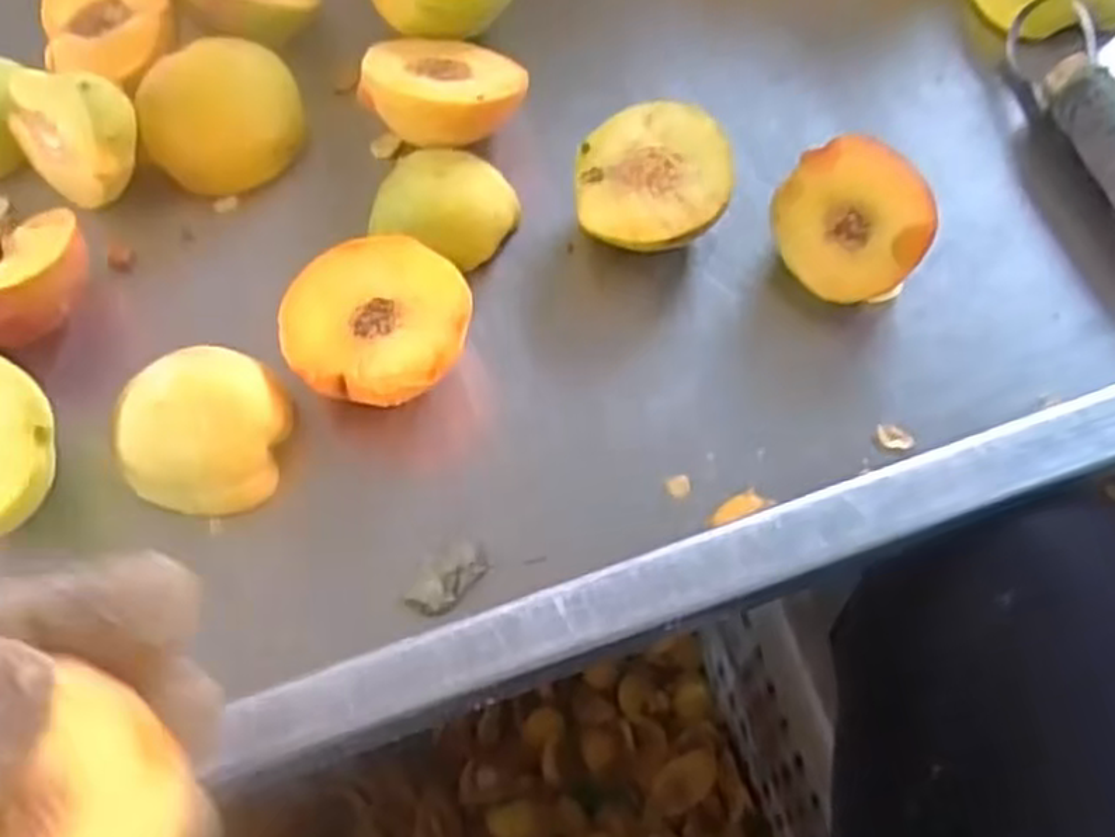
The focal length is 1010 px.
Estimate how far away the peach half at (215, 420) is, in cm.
35.2
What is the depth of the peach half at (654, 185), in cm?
38.8
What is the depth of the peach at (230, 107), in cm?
41.9
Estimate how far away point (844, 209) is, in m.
0.358
